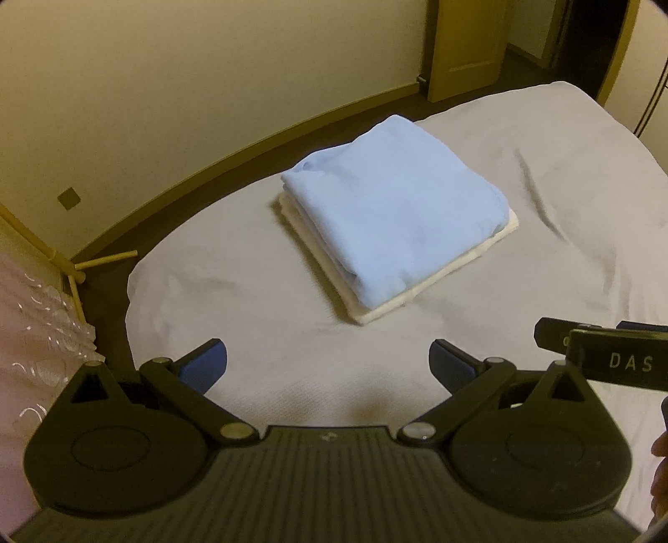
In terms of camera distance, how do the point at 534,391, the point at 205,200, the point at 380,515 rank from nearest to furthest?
the point at 380,515 < the point at 534,391 < the point at 205,200

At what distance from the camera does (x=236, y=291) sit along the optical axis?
423mm

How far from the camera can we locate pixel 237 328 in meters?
0.401

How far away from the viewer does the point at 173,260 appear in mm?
447

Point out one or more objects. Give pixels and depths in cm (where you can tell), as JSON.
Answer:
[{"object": "folded light blue garment", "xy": [397, 208], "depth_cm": 41.6}, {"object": "folded cream garment", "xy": [371, 314], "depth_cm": 39.6}, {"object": "cream wall", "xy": [166, 84], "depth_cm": 87.2}, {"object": "doorway", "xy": [590, 41]}, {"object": "wooden rack", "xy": [70, 267], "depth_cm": 95.4}]

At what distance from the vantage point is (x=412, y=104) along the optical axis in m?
1.571

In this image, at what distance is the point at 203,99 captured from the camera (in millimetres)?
1019

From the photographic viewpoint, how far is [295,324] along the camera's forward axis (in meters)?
0.403

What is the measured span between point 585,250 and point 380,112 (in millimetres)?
1413

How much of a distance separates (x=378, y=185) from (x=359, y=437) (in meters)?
0.406

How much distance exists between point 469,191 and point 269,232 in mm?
311

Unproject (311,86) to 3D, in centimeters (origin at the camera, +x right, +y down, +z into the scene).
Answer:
(-9.7, -84.7, 124.4)

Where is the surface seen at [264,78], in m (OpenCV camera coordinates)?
(-0.281, -0.798, 1.088)

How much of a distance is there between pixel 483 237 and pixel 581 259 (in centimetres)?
22.5

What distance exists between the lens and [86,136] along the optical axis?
81.3 cm

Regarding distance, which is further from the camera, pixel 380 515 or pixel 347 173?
pixel 347 173

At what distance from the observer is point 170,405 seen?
0.071 m

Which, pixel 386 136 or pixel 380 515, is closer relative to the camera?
pixel 380 515
